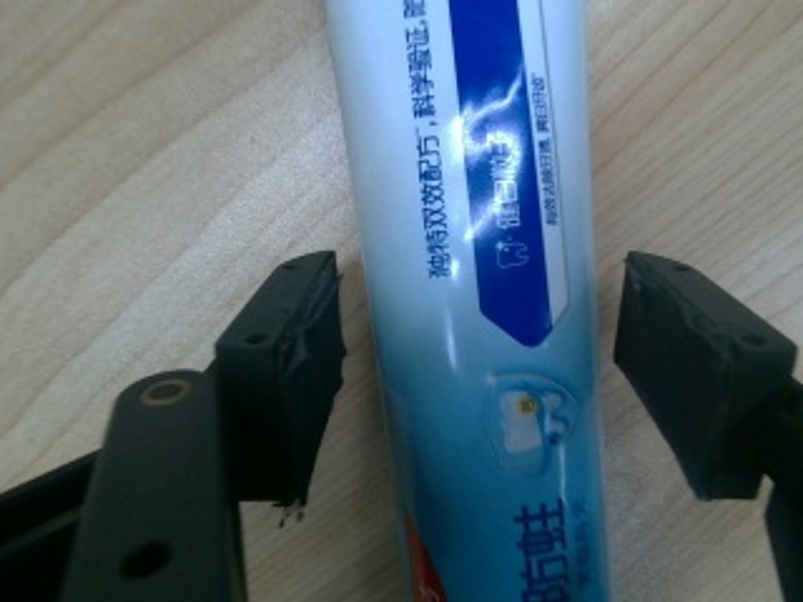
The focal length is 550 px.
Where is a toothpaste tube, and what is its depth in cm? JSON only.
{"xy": [460, 68], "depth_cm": 8.3}
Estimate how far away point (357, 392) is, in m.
0.116
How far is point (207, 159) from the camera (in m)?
0.110
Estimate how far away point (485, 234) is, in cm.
8.4
